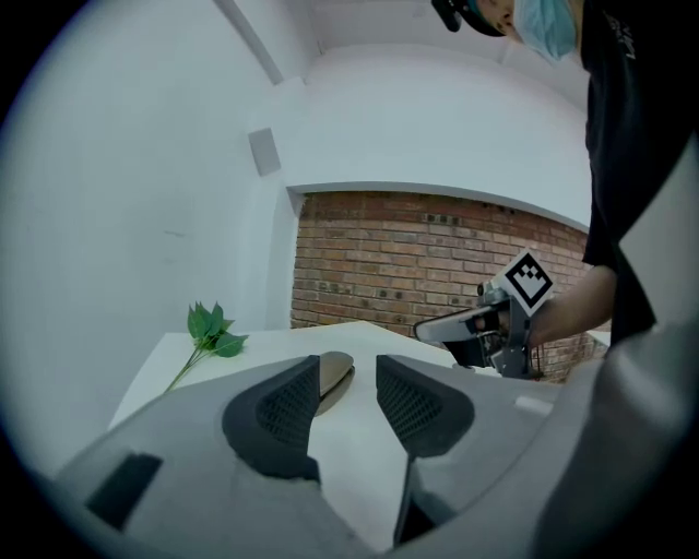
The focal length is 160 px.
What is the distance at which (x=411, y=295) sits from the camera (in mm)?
777

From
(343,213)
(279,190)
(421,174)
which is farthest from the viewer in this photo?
(343,213)

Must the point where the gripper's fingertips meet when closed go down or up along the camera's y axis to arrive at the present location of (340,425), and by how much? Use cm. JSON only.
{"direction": "down", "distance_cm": 17.2}

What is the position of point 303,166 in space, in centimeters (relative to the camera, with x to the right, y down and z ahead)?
(-23.6, -56.4, 72.9)

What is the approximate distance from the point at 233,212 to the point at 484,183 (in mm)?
1159

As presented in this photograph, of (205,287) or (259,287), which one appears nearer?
(205,287)

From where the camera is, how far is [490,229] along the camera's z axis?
697 mm

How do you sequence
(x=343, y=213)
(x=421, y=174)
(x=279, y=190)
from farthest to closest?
(x=343, y=213) > (x=279, y=190) > (x=421, y=174)

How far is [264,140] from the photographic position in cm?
60.0

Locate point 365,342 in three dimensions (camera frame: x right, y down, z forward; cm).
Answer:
(5.5, 22.6, 54.9)

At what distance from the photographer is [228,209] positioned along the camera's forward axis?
1.966ft

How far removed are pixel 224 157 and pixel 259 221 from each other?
0.333 m

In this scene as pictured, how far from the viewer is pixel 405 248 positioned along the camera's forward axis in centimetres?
78.8

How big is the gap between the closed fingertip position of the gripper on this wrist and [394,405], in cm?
4.2

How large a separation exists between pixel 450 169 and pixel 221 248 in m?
1.070

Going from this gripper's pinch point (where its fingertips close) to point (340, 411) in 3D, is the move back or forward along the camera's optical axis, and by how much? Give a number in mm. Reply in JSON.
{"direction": "forward", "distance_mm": 122}

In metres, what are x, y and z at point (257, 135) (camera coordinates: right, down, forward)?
(-0.442, -0.680, 0.584)

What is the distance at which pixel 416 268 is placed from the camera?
77.6 centimetres

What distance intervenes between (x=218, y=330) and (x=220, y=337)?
0.073 feet

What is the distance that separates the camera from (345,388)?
0.949 ft

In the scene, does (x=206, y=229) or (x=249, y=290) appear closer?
(x=206, y=229)

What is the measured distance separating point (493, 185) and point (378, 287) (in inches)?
29.90

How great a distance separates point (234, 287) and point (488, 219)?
1.323m

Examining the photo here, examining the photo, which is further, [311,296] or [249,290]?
[311,296]

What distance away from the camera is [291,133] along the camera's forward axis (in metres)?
0.725

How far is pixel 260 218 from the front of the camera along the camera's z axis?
0.725 metres

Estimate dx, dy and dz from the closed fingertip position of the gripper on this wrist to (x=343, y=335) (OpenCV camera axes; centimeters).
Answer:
(-3.0, 16.3, 47.9)
